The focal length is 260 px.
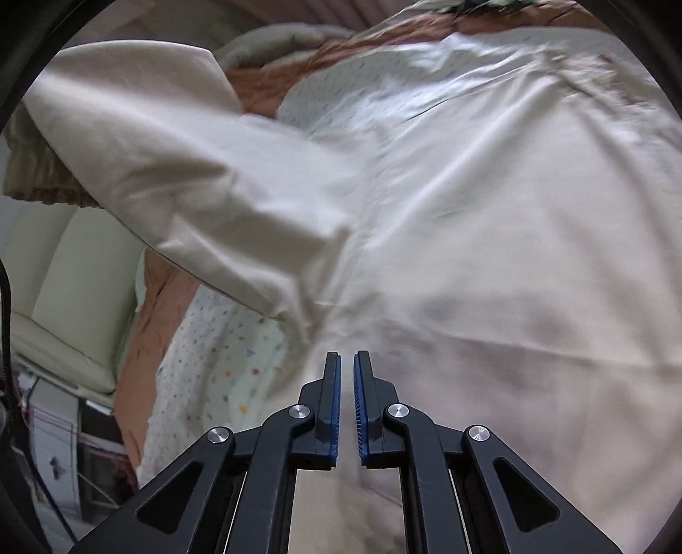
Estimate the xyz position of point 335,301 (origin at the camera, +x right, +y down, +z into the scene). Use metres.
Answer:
(-0.006, 0.006, 0.192)

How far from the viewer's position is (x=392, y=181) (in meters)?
0.227

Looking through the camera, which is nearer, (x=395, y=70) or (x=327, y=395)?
(x=327, y=395)

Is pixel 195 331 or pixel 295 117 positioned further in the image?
pixel 295 117

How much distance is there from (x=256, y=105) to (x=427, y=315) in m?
0.659

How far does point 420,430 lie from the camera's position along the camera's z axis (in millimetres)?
71

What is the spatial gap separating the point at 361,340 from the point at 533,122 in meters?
0.254

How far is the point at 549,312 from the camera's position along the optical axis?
0.372 feet

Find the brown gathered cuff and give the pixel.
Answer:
(38, 170)

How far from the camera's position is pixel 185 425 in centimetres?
23.8

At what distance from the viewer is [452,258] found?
0.161 m

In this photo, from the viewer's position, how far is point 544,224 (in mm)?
134

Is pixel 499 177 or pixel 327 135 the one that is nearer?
pixel 499 177

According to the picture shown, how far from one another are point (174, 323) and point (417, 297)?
1.396 feet

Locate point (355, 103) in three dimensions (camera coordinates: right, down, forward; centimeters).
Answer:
(2.0, -34.1, 38.3)

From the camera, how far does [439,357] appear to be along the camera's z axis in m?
0.136

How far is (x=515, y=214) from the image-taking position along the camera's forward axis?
0.489ft

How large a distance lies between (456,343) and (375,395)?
6.7cm
